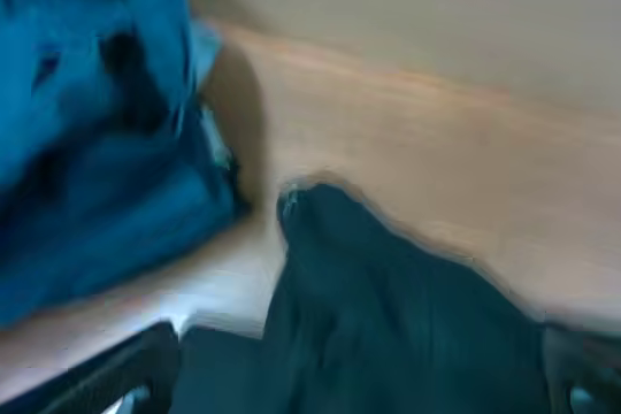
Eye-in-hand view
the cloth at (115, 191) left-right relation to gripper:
Left
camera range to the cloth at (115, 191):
199 millimetres
